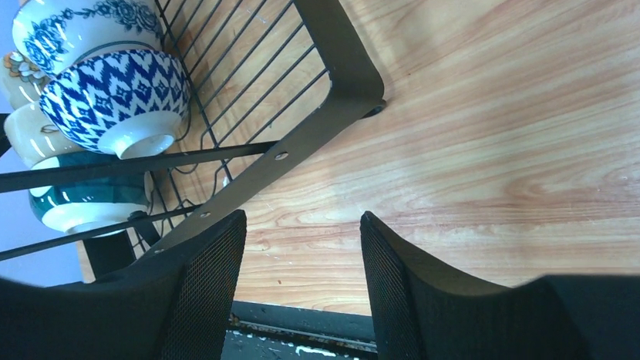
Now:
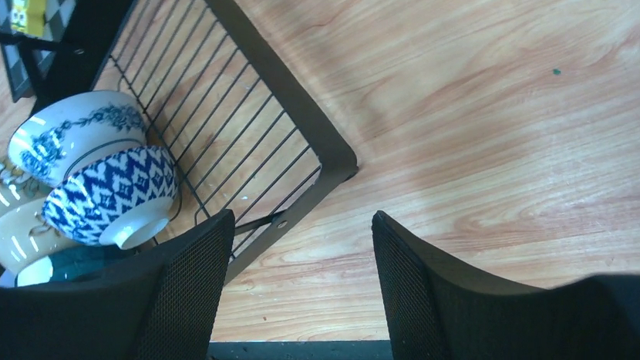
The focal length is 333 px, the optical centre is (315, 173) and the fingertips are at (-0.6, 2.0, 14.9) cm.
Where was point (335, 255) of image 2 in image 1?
[356, 219]
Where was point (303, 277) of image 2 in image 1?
[320, 241]
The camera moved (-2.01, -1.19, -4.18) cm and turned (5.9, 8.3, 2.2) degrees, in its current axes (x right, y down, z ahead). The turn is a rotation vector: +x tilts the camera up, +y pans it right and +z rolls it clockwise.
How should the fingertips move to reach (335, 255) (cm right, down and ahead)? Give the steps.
Match in image 1: (356, 219)
Lens distortion: small
Without the rotation = (356, 219) rotated by (-5.9, -8.3, -2.2) degrees = (310, 253)
Shift in x = 310 − 335 = -25 px
Pixels from centre = 310 − 315 = -5 px
Depth = (focal length × move right − pixels from centre × move ahead) ÷ shift = (333 × (-2.01) − (-5) × (-4.18)) ÷ (-25) = (-669.33 − 20.9) ÷ (-25) = -690.23 ÷ (-25) = 27.6 cm
Right of the camera = (x − centre x) × depth ÷ focal length = (335 − 315) × 27.6 ÷ 333 = 1.7 cm
Down from the camera = (y − centre y) × depth ÷ focal length = (255 − 173) × 27.6 ÷ 333 = 6.8 cm
From the fingertips = (right, down, depth) − fingertips = (1.7, 6.8, 27.6) − (-0.6, 2.0, 14.9) = (2.3, 4.8, 12.7) cm
Between the fingers? no
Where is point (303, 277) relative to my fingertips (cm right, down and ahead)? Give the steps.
Match in image 1: (320, 241)
Lens distortion: small
Without the rotation = (320, 241) rotated by (-5.9, -8.3, -2.2) degrees = (274, 279)
Shift in x = 274 − 303 = -29 px
Pixels from centre = 274 − 315 = -41 px
Depth = (focal length × move right − pixels from centre × move ahead) ÷ shift = (333 × (-2.01) − (-41) × (-4.18)) ÷ (-29) = (-669.33 − 171.38) ÷ (-29) = -840.71 ÷ (-29) = 29.0 cm
Right of the camera = (x − centre x) × depth ÷ focal length = (303 − 315) × 29.0 ÷ 333 = -1.0 cm
Down from the camera = (y − centre y) × depth ÷ focal length = (277 − 173) × 29.0 ÷ 333 = 9.1 cm
From the fingertips = (right, down, depth) − fingertips = (-1.0, 9.1, 29.0) − (-0.6, 2.0, 14.9) = (-0.4, 7.1, 14.1) cm
Between the fingers? no
